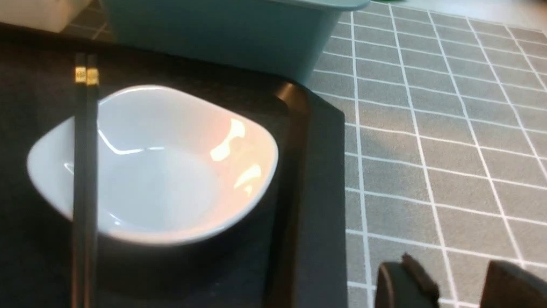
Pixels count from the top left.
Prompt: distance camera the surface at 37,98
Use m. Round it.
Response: The camera is 0.34 metres from the surface at 37,98.

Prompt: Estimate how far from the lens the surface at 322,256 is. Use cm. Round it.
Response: I'd say 23 centimetres.

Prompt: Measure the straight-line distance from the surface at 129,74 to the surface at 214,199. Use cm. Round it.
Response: Roughly 15 centimetres.

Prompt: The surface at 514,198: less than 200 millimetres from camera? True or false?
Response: false

